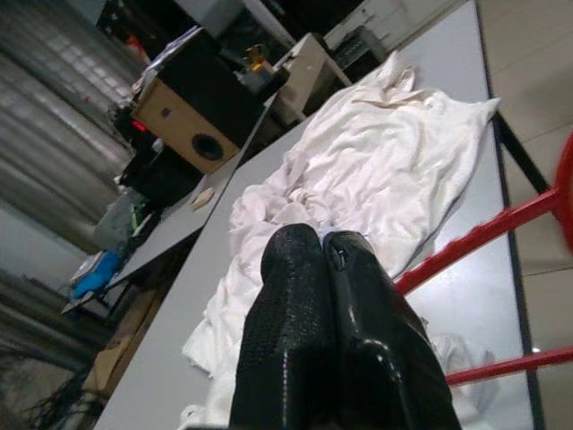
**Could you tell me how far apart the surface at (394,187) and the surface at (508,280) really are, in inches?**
6.9

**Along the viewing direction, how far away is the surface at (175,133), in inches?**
46.6

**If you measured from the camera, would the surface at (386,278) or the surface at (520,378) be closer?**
surface at (386,278)

